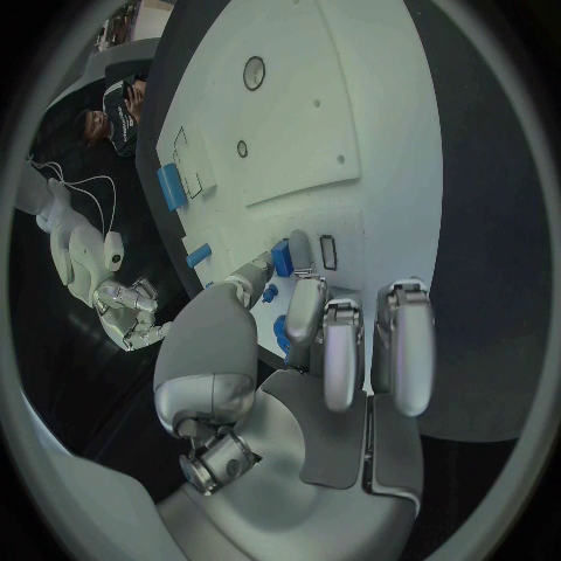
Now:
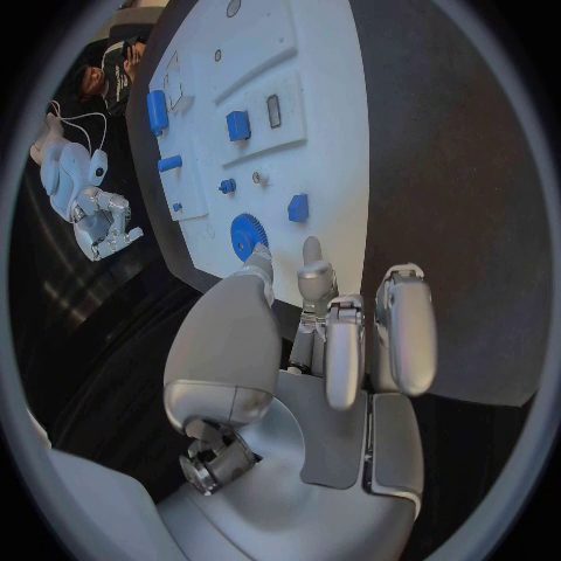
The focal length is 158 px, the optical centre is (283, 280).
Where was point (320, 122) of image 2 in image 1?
[380, 273]
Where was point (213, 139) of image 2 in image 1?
[247, 242]
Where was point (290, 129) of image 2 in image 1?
[347, 277]
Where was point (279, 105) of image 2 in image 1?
[336, 249]
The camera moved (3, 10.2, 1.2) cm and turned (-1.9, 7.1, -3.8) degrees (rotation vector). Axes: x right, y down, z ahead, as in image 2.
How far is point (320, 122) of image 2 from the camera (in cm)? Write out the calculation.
Same point in image 1: (380, 273)
Lens distortion: too large to triangulate
Depth by eye ≈ 10.4 cm
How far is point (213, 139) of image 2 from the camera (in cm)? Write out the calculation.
Same point in image 1: (247, 242)
Lens distortion: too large to triangulate
Depth by eye ≈ 16.5 cm
